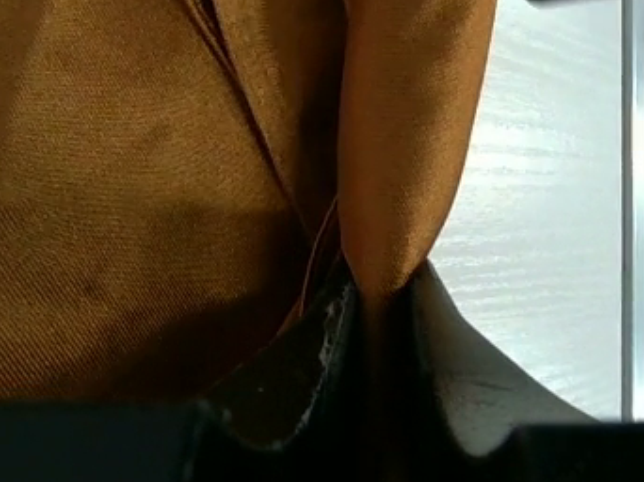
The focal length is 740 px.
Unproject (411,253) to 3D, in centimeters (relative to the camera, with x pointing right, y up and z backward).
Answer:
(1.6, -0.2, -13.0)

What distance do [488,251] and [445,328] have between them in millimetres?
83

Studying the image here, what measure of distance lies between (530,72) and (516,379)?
13.0cm

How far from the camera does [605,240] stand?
0.22 meters

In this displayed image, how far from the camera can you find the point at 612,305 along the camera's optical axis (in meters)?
0.23

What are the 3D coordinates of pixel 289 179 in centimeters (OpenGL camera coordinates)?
(-0.6, 1.2, -14.5)

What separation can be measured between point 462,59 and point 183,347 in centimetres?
7.2

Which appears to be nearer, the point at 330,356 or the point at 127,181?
the point at 330,356

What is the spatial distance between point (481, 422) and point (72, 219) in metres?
0.07

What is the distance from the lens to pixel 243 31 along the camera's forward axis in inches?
5.34

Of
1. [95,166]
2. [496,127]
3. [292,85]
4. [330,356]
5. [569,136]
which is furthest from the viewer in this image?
[569,136]

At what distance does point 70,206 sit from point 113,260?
0.037ft

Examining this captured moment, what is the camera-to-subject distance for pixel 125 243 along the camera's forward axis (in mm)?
124

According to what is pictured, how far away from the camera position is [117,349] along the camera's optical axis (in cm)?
12.4

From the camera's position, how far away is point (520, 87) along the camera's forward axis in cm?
19.5

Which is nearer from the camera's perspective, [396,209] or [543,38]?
[396,209]

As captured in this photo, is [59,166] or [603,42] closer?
[59,166]

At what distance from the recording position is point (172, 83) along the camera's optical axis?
12.9 centimetres

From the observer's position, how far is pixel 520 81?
0.20m

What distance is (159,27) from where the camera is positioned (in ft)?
0.42

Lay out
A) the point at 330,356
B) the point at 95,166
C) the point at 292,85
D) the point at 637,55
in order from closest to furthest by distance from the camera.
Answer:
1. the point at 330,356
2. the point at 95,166
3. the point at 292,85
4. the point at 637,55

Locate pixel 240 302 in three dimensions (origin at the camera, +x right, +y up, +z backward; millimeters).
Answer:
(-15, -11, -139)

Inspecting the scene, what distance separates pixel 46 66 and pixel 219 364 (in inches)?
2.30
